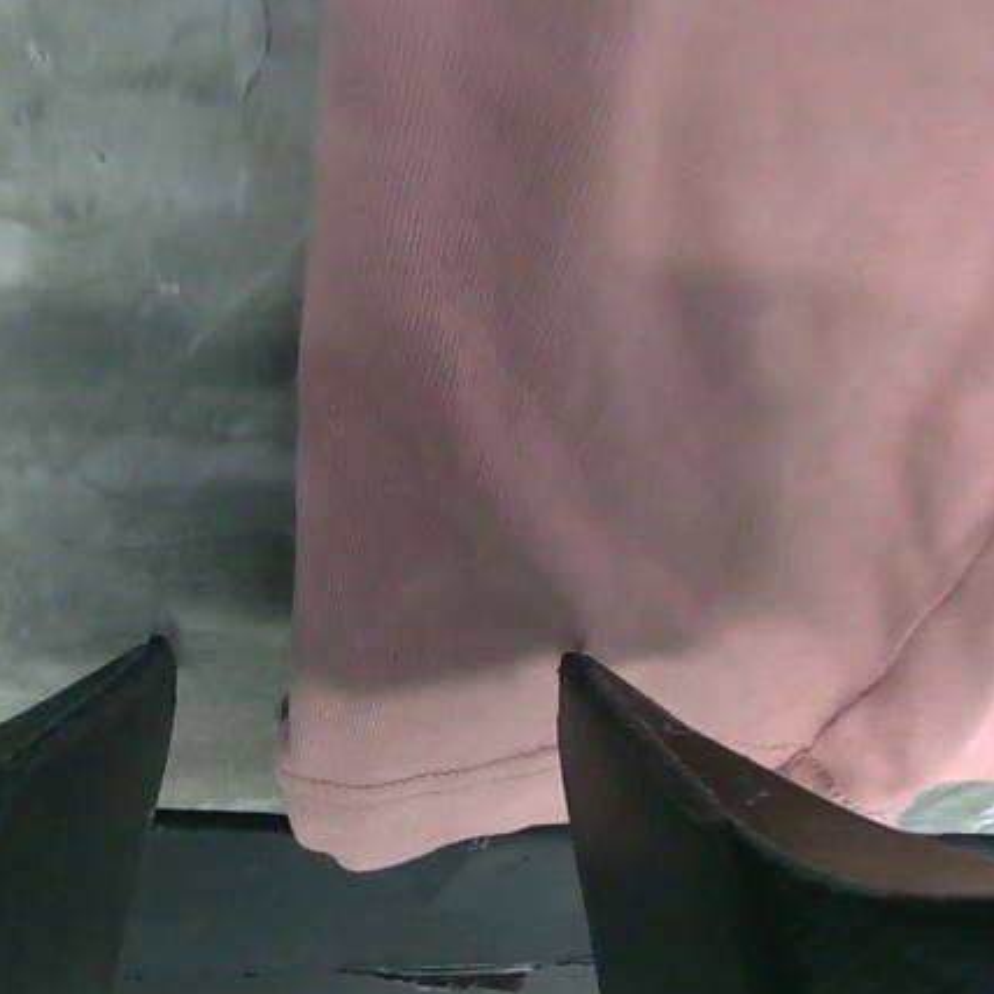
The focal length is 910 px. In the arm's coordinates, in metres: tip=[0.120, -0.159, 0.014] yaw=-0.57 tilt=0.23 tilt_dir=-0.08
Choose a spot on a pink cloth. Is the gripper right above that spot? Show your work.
Pink cloth: at (725, 378)
Where the gripper would land: (363, 668)
Offset right in the picture: about 0.052 m
Offset up in the picture: about 0.048 m
Picture right, in the arm's axes = (cos(yaw), sin(yaw)) = (cos(-0.57), sin(-0.57)) = (0.842, -0.540)
Picture up, in the arm's axes = (-sin(yaw), cos(yaw)) = (0.540, 0.842)
Move = offset right * picture right + offset up * picture up = 0.052 * (0.842, -0.540) + 0.048 * (0.540, 0.842) = (0.070, 0.012) m
Goal = tip + move = (0.120, -0.159) + (0.070, 0.012) = (0.190, -0.147) m
Length of the move = sqrt(0.070^2 + 0.012^2) = 0.071 m
Lined up (within 0.02 m)? 0.071 >= 0.02, so no
